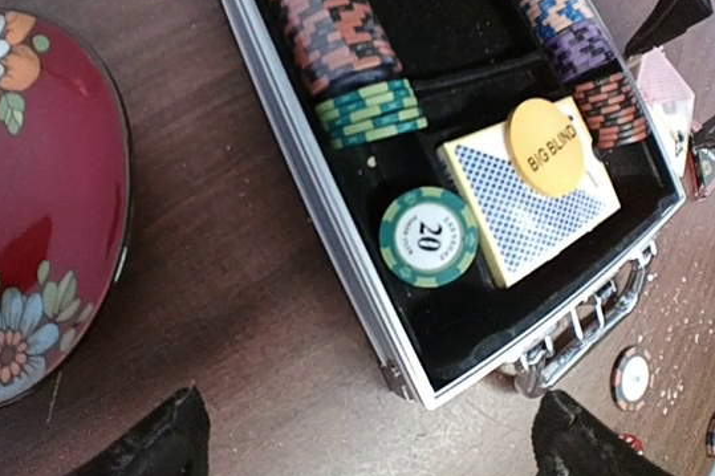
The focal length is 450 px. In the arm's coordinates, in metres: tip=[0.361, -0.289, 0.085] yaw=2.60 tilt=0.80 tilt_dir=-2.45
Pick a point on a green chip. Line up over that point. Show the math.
Green chip: pixel (427, 231)
Going straight down, the gripper lands at: (308, 384)
Gap right in the picture ~ 0.041 m
Gap up in the picture ~ 0.061 m
Picture right, in the arm's axes = (cos(yaw), sin(yaw)) = (cos(2.60), sin(2.60)) = (-0.857, 0.516)
Picture up, in the arm's axes = (-sin(yaw), cos(yaw)) = (-0.516, -0.857)
Move = gap right * picture right + gap up * picture up = 0.041 * (-0.857, 0.516) + 0.061 * (-0.516, -0.857) = (-0.067, -0.031) m
Target = tip + move = (0.361, -0.289) + (-0.067, -0.031) = (0.294, -0.320) m
Distance to move = sqrt((-0.067)**2 + (-0.031)**2) = 0.074 m
Lined up already (within 0.02 m)? 0.074 >= 0.02, so no
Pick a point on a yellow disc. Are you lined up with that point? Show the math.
Yellow disc: pixel (545, 145)
Going straight down, the gripper lands at: (308, 384)
Gap right in the picture ~ 0.097 m
Gap up in the picture ~ 0.102 m
Picture right, in the arm's axes = (cos(yaw), sin(yaw)) = (cos(2.60), sin(2.60)) = (-0.857, 0.516)
Picture up, in the arm's axes = (-sin(yaw), cos(yaw)) = (-0.516, -0.857)
Move = gap right * picture right + gap up * picture up = 0.097 * (-0.857, 0.516) + 0.102 * (-0.516, -0.857) = (-0.136, -0.037) m
Target = tip + move = (0.361, -0.289) + (-0.136, -0.037) = (0.225, -0.326) m
Distance to move = sqrt((-0.136)**2 + (-0.037)**2) = 0.141 m
Lined up (within 0.02 m)? 0.141 >= 0.02, so no
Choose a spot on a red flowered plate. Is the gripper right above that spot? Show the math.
Red flowered plate: pixel (29, 129)
Going straight down, the gripper lands at: (308, 384)
Gap right in the picture ~ -0.119 m
Gap up in the picture ~ 0.086 m
Picture right, in the arm's axes = (cos(yaw), sin(yaw)) = (cos(2.60), sin(2.60)) = (-0.857, 0.516)
Picture up, in the arm's axes = (-sin(yaw), cos(yaw)) = (-0.516, -0.857)
Move = gap right * picture right + gap up * picture up = -0.119 * (-0.857, 0.516) + 0.086 * (-0.516, -0.857) = (0.058, -0.135) m
Target = tip + move = (0.361, -0.289) + (0.058, -0.135) = (0.419, -0.424) m
Distance to move = sqrt(0.058**2 + (-0.135)**2) = 0.147 m
Lined up (within 0.02 m)? 0.147 >= 0.02, so no
